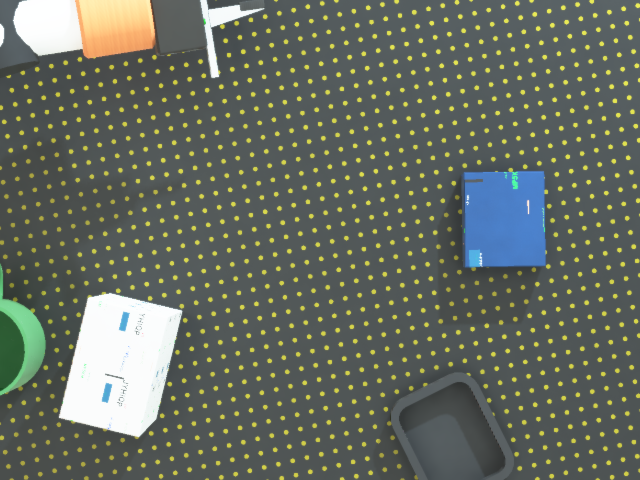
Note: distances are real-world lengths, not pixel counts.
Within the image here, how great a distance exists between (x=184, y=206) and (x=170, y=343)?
0.434ft

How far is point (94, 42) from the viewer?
5.605ft

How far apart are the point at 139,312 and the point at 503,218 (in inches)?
13.66

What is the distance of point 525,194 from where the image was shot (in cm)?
182.5

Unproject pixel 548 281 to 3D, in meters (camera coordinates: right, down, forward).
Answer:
(0.202, 0.037, 1.855)

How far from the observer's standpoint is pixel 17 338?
1851 mm

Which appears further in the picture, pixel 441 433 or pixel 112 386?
pixel 441 433

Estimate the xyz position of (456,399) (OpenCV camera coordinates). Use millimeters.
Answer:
(120, 141, 1851)

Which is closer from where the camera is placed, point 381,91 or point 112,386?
point 112,386

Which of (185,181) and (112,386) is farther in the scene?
(185,181)

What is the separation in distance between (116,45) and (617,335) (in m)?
0.51

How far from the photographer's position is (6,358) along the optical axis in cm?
185.1

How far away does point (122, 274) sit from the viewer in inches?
73.03

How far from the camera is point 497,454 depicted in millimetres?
1851

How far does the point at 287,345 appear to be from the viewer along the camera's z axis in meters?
1.85

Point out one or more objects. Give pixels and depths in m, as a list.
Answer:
- tray [451, 432]: 1.851 m

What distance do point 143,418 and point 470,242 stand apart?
33.9 centimetres

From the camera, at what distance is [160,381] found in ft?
5.86
